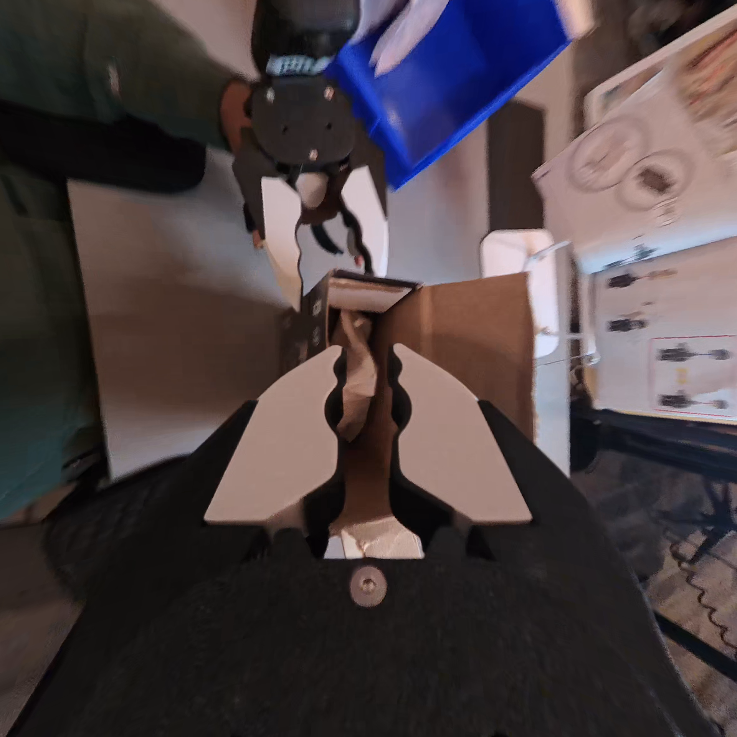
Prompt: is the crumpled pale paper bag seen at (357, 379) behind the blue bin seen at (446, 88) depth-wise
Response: No

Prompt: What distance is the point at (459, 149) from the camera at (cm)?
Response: 49.4 cm

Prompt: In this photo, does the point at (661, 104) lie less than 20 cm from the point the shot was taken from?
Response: No

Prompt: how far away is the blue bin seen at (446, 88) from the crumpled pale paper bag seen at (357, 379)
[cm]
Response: 49.9 cm

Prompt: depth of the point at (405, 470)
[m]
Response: 0.073 m

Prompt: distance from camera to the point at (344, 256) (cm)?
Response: 43.9 cm

